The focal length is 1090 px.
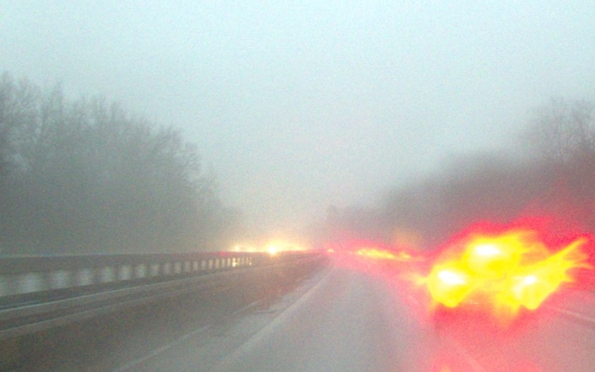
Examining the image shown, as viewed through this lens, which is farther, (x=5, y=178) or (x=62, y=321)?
(x=62, y=321)

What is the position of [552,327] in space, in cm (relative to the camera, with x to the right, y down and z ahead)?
(417, 219, 1751)

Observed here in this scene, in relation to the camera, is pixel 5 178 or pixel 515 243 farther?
pixel 515 243

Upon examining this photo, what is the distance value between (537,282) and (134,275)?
23.3 feet

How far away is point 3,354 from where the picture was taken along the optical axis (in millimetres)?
12878

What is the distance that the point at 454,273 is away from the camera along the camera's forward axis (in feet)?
58.2

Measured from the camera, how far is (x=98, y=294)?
56.3ft

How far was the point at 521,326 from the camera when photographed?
17.6m

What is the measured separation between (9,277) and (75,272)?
265 cm

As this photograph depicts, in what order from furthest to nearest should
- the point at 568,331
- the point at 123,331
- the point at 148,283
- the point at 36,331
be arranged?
the point at 148,283
the point at 568,331
the point at 123,331
the point at 36,331

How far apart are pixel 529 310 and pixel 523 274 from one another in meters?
0.57

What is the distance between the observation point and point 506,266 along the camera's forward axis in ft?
58.2

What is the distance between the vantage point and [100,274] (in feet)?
55.9

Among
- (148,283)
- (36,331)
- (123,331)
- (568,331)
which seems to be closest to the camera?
(36,331)

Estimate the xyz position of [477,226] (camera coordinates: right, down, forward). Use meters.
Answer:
(2.99, 0.63, 17.89)

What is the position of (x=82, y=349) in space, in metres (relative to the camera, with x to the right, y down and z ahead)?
(-2.50, 1.82, 12.98)

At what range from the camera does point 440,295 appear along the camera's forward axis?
17.8m

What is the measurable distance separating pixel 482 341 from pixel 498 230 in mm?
1773

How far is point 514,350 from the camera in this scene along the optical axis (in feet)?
57.8

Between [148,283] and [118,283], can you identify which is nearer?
[118,283]

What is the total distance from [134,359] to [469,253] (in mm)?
6319

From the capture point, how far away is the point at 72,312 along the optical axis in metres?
12.9

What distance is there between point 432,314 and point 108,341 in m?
5.67
